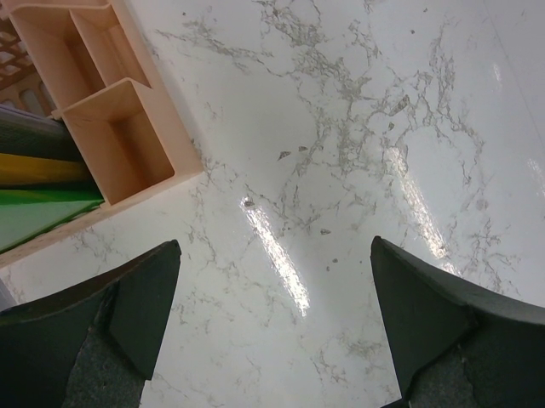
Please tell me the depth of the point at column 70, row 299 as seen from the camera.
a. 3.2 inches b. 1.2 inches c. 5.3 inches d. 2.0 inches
a

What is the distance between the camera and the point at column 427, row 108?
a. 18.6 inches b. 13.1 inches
b

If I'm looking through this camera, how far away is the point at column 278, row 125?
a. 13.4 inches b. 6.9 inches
a

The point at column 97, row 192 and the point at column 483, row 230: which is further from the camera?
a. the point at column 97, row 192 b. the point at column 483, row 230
b

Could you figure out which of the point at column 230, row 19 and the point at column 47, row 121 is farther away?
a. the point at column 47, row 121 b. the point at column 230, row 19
b

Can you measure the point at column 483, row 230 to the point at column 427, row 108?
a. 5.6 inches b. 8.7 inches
a

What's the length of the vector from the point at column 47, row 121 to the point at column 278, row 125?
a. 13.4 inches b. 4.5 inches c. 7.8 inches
c

